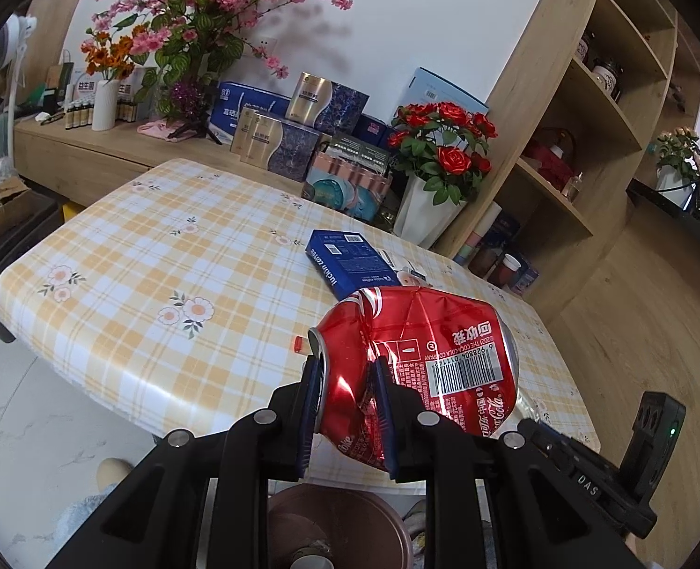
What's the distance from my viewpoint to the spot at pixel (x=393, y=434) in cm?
7.2
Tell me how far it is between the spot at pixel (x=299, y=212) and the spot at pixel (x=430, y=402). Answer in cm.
55.9
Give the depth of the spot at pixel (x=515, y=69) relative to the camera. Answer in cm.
64.1
